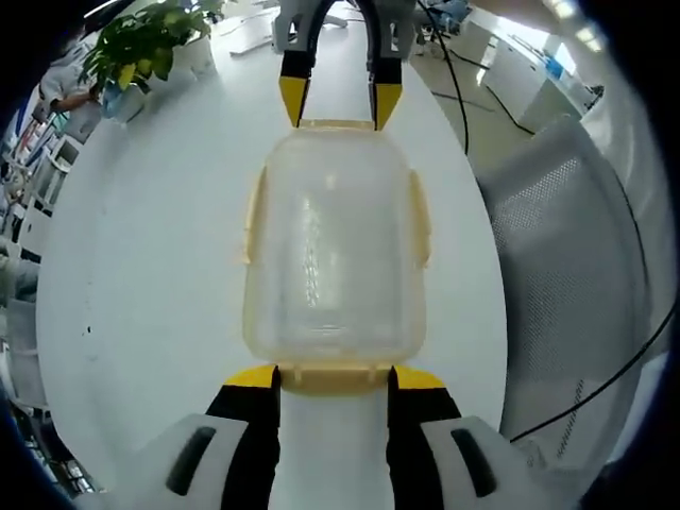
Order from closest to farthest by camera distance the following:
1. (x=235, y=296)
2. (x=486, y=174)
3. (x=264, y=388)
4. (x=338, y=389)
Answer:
(x=264, y=388) < (x=338, y=389) < (x=235, y=296) < (x=486, y=174)

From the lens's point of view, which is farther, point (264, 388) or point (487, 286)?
point (487, 286)

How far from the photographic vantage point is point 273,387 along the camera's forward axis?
0.086 m

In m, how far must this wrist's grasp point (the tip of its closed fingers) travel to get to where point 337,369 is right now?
0.015

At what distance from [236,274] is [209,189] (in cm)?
12.1

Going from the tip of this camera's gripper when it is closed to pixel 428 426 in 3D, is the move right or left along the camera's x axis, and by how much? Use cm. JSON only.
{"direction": "right", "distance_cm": 3.2}

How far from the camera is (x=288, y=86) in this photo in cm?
12.7

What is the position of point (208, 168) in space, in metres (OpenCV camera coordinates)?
(-0.173, -0.126, 0.247)

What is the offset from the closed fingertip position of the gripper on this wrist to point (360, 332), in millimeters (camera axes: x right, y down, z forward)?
(21, 5, 49)

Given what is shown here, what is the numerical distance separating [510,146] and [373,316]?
2.169 meters

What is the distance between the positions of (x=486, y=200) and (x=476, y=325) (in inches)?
6.67

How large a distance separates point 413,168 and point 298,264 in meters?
0.177

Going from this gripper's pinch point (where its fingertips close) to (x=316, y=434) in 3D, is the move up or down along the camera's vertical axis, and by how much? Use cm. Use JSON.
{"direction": "down", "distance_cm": 11.3}

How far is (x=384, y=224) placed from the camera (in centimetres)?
19.9

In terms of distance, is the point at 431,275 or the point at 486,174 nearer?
the point at 431,275

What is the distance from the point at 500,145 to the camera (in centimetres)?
132.7

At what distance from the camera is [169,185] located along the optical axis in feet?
0.801

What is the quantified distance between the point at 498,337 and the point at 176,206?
0.419 m

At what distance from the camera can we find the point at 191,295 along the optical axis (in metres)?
0.204

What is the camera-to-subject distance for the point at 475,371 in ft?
0.596

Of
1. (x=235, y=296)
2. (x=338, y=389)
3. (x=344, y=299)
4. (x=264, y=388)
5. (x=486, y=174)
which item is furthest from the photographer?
(x=486, y=174)

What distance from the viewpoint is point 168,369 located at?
0.181m

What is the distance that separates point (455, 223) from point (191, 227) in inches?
11.93

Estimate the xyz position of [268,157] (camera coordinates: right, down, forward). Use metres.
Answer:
(-0.083, -0.126, 0.241)

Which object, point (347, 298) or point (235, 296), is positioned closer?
point (347, 298)

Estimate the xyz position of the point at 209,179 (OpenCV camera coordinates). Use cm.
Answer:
(-16.4, -10.7, 24.2)

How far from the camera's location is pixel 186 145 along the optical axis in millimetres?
265
